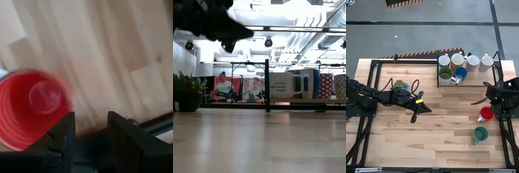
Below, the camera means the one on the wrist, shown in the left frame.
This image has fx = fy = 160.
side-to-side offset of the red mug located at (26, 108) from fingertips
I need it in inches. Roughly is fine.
3 inches to the left
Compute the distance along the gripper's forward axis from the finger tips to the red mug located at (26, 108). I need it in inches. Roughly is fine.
around 5 inches
